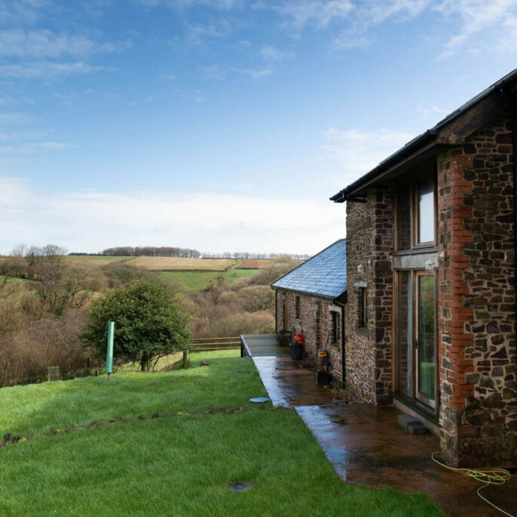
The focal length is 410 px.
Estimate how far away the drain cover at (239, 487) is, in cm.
518.4
